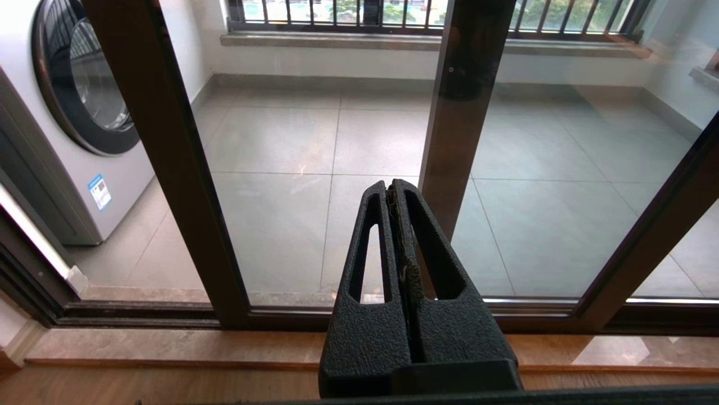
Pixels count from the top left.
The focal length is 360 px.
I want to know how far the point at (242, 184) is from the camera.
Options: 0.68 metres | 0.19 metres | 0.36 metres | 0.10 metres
0.68 metres
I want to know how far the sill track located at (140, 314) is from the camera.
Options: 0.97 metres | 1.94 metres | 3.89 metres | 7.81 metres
0.97 metres
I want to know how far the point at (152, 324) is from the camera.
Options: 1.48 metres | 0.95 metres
0.95 metres
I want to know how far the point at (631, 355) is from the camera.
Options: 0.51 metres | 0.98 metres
0.98 metres
